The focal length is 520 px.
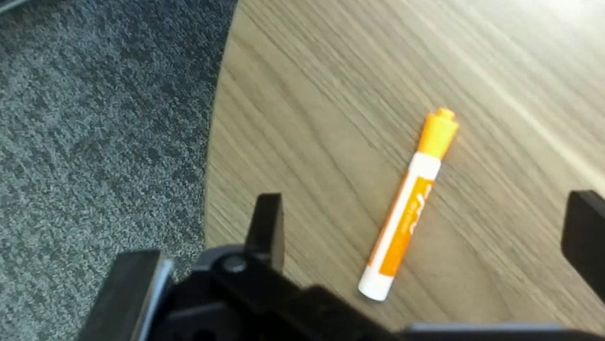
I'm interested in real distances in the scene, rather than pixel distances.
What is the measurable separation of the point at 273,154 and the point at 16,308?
1.174 metres

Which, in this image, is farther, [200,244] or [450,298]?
[200,244]

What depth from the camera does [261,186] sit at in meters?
0.342

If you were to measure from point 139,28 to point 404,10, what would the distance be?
0.924 m

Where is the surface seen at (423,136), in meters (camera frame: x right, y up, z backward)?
(0.073, 0.020, -0.307)

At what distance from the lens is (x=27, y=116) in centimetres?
120.6

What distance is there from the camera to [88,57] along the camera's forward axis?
1154 millimetres

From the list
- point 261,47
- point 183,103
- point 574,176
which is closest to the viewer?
point 574,176

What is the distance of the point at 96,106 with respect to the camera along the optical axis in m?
1.160

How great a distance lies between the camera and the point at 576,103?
0.293 m

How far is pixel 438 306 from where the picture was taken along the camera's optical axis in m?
0.324

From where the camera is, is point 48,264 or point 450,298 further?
point 48,264

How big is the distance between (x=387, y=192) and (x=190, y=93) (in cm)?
84.9

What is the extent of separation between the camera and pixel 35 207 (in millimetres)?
1224

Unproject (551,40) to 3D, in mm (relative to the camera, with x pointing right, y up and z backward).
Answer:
(145, 76, -294)

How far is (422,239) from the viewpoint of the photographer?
0.322 meters

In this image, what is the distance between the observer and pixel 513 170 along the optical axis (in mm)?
305

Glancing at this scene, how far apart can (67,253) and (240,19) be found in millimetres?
1045

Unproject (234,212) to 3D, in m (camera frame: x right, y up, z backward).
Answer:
(-0.045, -0.028, -0.350)

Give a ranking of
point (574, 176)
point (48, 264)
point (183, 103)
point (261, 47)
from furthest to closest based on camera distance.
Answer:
point (48, 264), point (183, 103), point (261, 47), point (574, 176)

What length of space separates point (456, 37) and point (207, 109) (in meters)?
0.844

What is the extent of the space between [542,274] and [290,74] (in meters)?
0.198

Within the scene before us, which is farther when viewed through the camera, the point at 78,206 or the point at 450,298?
the point at 78,206
